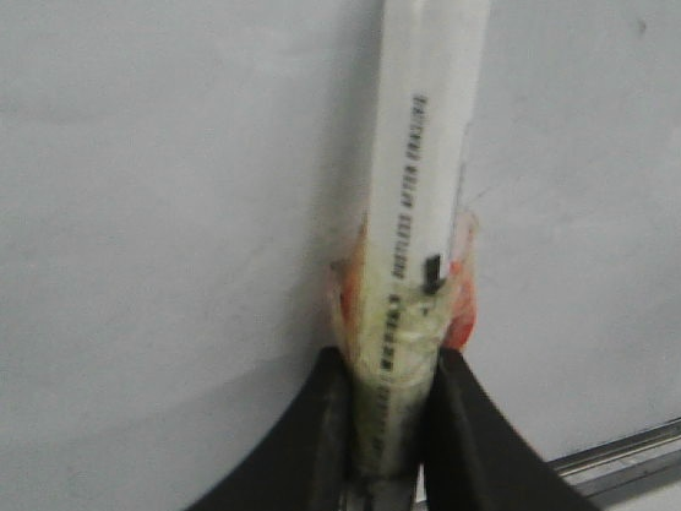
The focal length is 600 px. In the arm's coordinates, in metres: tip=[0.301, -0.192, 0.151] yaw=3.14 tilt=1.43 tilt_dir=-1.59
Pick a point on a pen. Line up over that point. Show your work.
Pen: pixel (428, 135)
Going straight down, the gripper lands at: (389, 392)
Gap right in the image ≈ -0.003 m
Gap up in the image ≈ -0.003 m
Image right, in the arm's axes = (cos(yaw), sin(yaw)) = (cos(3.14), sin(3.14)) = (-1.000, 0.002)
Image up, in the arm's axes = (-sin(yaw), cos(yaw)) = (-0.002, -1.000)
Move = gap right · image right + gap up · image up = -0.003 · (-1.000, 0.002) + (-0.003) · (-0.002, -1.000) = (0.003, 0.003) m
Target = tip + move = (0.301, -0.192) + (0.003, 0.003) = (0.304, -0.189) m
Length of the move = √(0.003² + 0.003²) = 0.004 m
Lined up to begin with (within 0.02 m)? 0.004 < 0.02, so yes
